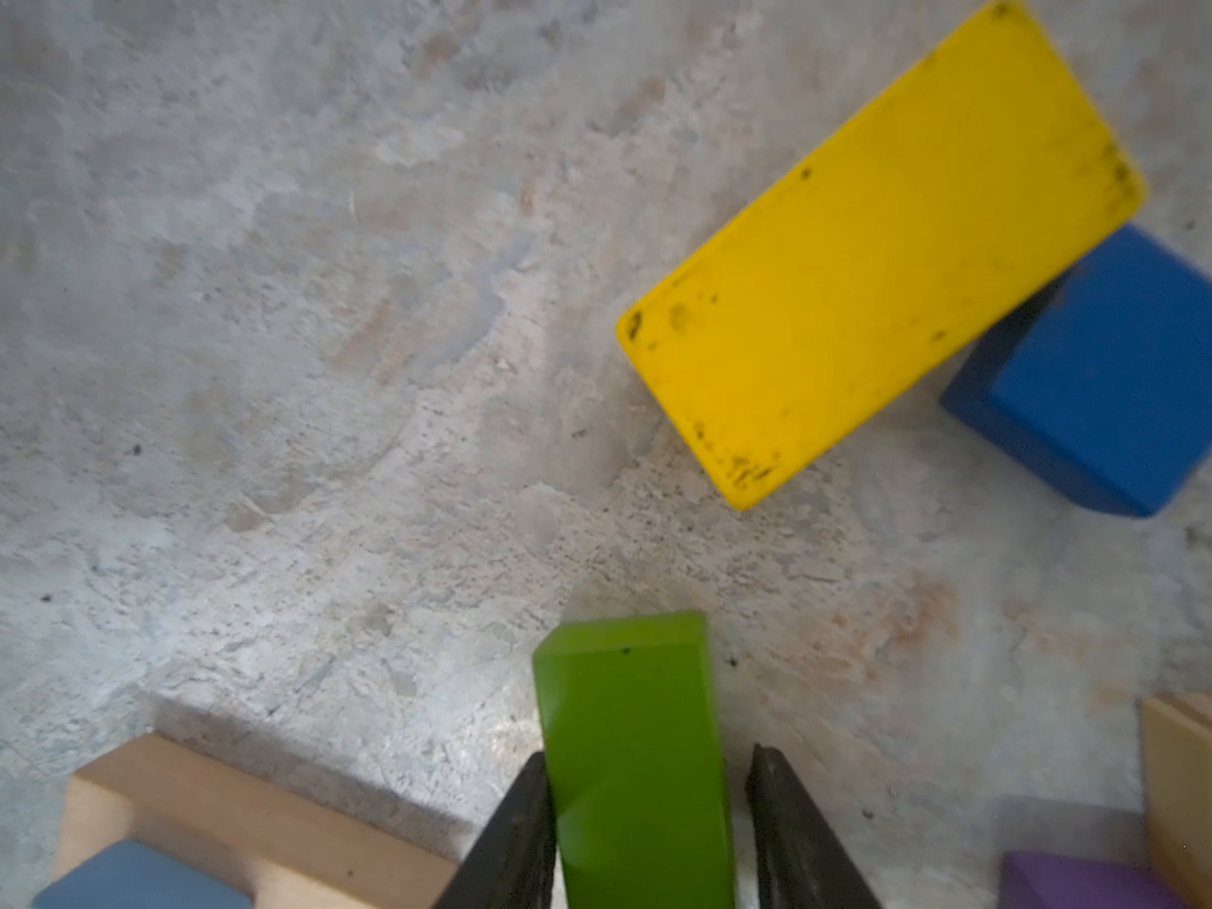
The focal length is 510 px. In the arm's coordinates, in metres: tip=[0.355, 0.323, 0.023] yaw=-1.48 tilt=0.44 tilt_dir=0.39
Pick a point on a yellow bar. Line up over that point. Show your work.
Yellow bar: at (975, 181)
Spot straight below the gripper: (647, 784)
Error right in the picture ≈ 0.043 m
Error up in the picture ≈ 0.085 m
Picture right, in the arm's axes = (cos(yaw), sin(yaw)) = (cos(-1.48), sin(-1.48)) = (0.091, -0.996)
Picture up, in the arm's axes = (-sin(yaw), cos(yaw)) = (0.996, 0.091)
Move = error right · picture right + error up · picture up = 0.043 · (0.091, -0.996) + 0.085 · (0.996, 0.091) = (0.089, -0.035) m
Goal = tip + move = (0.355, 0.323) + (0.089, -0.035) = (0.444, 0.288) m
Length of the move = √(0.089² + (-0.035)²) = 0.096 m
Lined up to begin with (within 0.02 m)? 0.096 ≥ 0.02, so no
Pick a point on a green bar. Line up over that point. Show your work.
Green bar: at (621, 676)
Spot straight below the gripper: (647, 784)
Error right in the picture ≈ -0.003 m
Error up in the picture ≈ 0.022 m
Picture right, in the arm's axes = (cos(yaw), sin(yaw)) = (cos(-1.48), sin(-1.48)) = (0.091, -0.996)
Picture up, in the arm's axes = (-sin(yaw), cos(yaw)) = (0.996, 0.091)
Move = error right · picture right + error up · picture up = -0.003 · (0.091, -0.996) + 0.022 · (0.996, 0.091) = (0.022, 0.005) m
Goal = tip + move = (0.355, 0.323) + (0.022, 0.005) = (0.377, 0.328) m
Length of the move = √(0.022² + 0.005²) = 0.023 m
Lined up to begin with (within 0.02 m)? 0.023 ≥ 0.02, so no
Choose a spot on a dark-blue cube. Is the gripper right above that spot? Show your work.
Dark-blue cube: at (1106, 383)
Spot straight below the gripper: (647, 784)
Error right in the picture ≈ 0.067 m
Error up in the picture ≈ 0.065 m
Picture right, in the arm's axes = (cos(yaw), sin(yaw)) = (cos(-1.48), sin(-1.48)) = (0.091, -0.996)
Picture up, in the arm's axes = (-sin(yaw), cos(yaw)) = (0.996, 0.091)
Move = error right · picture right + error up · picture up = 0.067 · (0.091, -0.996) + 0.065 · (0.996, 0.091) = (0.071, -0.061) m
Goal = tip + move = (0.355, 0.323) + (0.071, -0.061) = (0.426, 0.262) m
Length of the move = √(0.071² + (-0.061)²) = 0.094 m
Lined up (within 0.02 m)? 0.094 ≥ 0.02, so no
